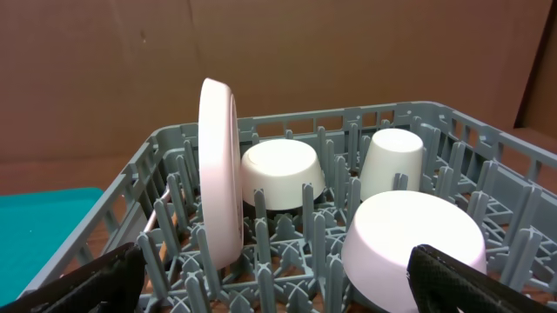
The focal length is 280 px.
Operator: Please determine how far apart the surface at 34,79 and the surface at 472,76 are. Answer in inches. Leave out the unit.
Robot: 35.0
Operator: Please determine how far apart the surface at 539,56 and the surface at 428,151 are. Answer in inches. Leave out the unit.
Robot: 12.2
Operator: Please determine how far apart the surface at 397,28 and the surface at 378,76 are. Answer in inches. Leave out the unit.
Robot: 3.6
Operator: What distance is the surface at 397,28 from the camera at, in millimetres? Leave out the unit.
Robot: 524
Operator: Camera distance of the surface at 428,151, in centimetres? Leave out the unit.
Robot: 49.3
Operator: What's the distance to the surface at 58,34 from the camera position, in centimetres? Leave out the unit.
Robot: 53.5
